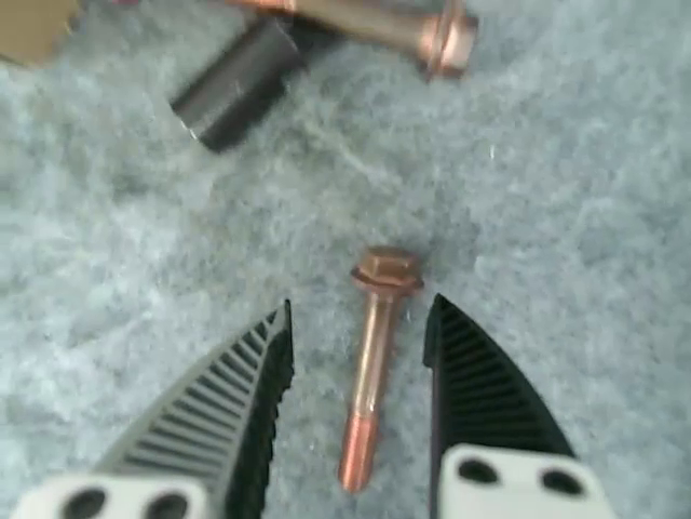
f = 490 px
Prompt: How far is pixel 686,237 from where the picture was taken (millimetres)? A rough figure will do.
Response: 125 mm

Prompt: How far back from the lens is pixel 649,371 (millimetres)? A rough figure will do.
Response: 133 mm

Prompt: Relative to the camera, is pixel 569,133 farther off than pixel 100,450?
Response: No

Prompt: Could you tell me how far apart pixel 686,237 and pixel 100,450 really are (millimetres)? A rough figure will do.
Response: 175 mm

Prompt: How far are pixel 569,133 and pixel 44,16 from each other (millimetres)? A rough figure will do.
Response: 136 mm

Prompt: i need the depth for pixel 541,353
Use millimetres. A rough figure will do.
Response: 133 mm

